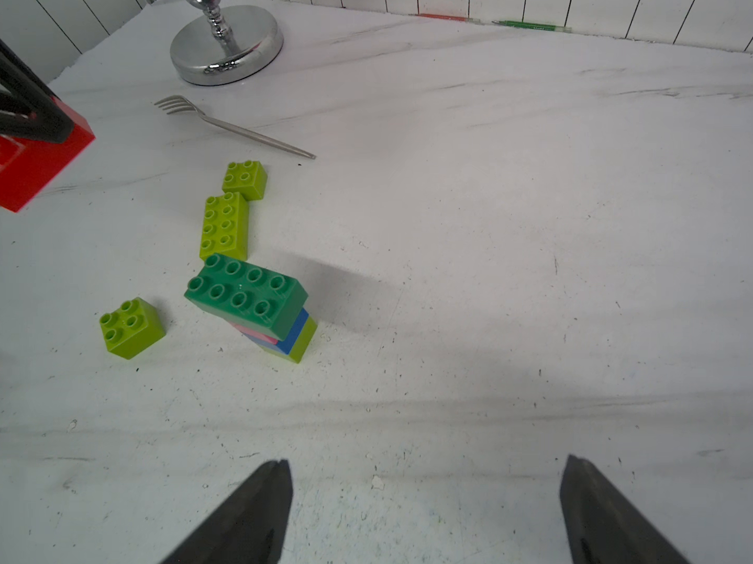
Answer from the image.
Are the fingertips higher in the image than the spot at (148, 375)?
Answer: No.
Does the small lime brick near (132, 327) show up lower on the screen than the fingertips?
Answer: No.
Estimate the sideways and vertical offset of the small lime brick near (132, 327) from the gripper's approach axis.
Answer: The gripper should go 22.4 cm to the left and 6.2 cm down.
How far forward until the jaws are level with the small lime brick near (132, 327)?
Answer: Roughly 16.0 cm ahead of the tips.
